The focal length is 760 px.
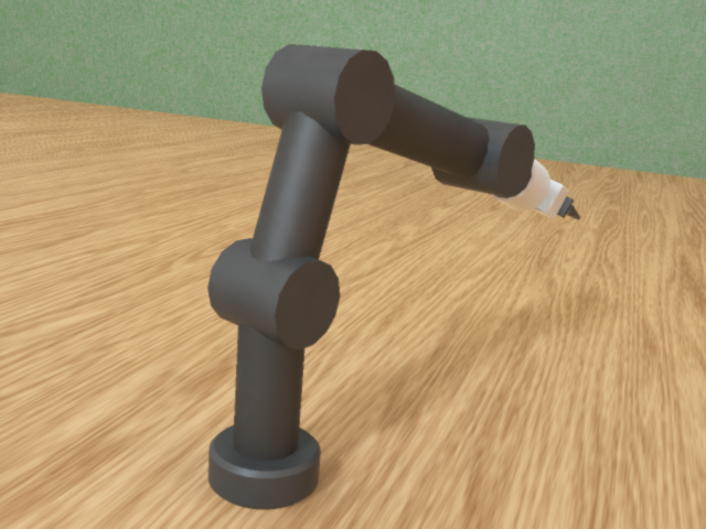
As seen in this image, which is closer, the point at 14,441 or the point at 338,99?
the point at 338,99

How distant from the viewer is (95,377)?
2.679 ft

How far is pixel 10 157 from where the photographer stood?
84.02 inches

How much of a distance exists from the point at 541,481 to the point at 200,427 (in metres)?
0.324

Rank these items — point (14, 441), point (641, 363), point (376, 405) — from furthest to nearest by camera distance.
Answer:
1. point (641, 363)
2. point (376, 405)
3. point (14, 441)

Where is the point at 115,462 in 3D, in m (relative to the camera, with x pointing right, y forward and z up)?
(-0.207, 0.658, -0.172)

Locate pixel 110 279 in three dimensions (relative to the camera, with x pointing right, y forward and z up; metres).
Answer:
(-0.367, 1.147, -0.023)

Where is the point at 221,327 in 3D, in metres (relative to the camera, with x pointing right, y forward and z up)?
(-0.173, 0.989, -0.083)

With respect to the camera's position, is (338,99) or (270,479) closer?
(338,99)

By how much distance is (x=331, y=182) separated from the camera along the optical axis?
1.915ft

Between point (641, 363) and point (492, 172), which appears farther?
point (641, 363)

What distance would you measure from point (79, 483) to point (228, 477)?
0.420ft

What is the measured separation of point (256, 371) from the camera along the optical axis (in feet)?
1.950

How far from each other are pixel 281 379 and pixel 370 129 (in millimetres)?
208

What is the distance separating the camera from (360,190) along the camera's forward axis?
6.825ft

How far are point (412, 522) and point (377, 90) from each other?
13.54 inches

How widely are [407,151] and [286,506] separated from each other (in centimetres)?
31.5

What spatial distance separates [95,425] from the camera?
71.6cm

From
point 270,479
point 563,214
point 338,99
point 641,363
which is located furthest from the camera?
point 641,363

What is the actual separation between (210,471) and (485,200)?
1583 millimetres

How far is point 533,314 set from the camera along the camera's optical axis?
114.9cm

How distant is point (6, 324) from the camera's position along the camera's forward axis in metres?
0.940

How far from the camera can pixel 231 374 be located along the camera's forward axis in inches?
33.59
